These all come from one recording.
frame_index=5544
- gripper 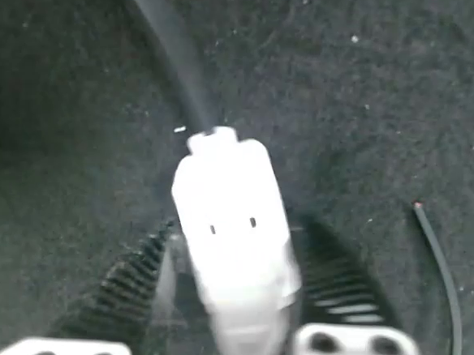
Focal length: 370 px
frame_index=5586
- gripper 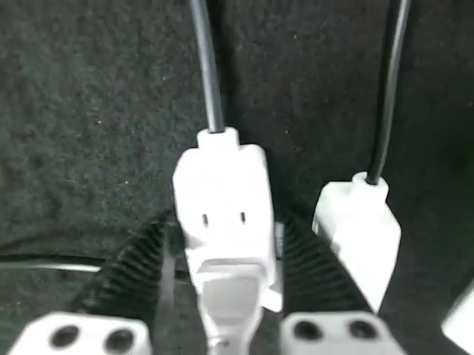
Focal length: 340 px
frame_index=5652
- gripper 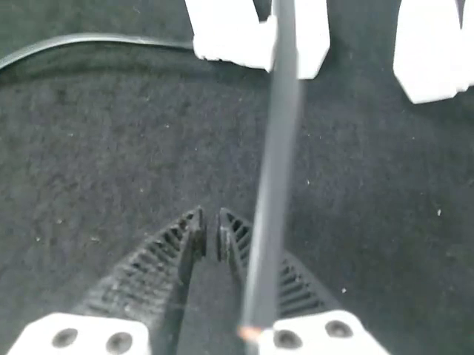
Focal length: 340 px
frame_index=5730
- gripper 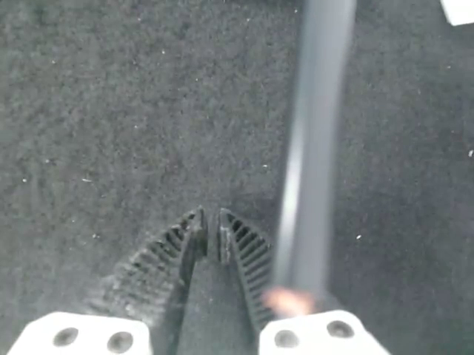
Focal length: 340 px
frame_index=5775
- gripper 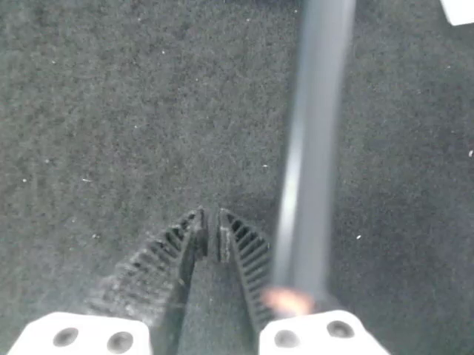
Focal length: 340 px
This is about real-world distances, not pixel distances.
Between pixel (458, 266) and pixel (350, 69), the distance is 0.089 meters.
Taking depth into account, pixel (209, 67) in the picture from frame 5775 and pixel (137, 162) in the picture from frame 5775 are 0.049 meters apart.
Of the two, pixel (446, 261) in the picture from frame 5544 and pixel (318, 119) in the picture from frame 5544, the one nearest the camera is pixel (318, 119) in the picture from frame 5544.
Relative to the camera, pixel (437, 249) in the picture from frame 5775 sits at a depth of 0.131 meters.
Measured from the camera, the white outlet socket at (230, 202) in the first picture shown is 0.103 meters away.
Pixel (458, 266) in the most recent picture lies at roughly 0.130 meters from the camera.
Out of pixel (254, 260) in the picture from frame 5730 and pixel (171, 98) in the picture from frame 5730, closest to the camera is pixel (254, 260) in the picture from frame 5730.
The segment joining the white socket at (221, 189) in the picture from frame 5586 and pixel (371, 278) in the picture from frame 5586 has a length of 0.055 meters.
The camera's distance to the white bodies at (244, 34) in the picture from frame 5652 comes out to 0.155 meters.
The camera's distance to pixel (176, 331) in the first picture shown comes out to 0.147 meters.
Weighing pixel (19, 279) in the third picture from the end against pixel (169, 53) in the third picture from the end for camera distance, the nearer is pixel (19, 279) in the third picture from the end.
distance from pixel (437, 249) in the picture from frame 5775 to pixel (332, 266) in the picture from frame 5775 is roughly 0.041 meters
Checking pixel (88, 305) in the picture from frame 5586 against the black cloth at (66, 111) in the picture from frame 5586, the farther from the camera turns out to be the black cloth at (66, 111) in the picture from frame 5586.
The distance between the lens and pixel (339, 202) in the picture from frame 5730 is 0.133 meters.
